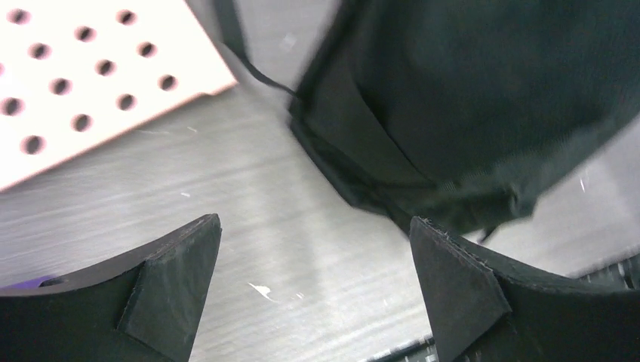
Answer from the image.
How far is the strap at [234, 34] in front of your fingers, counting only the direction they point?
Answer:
9 in.
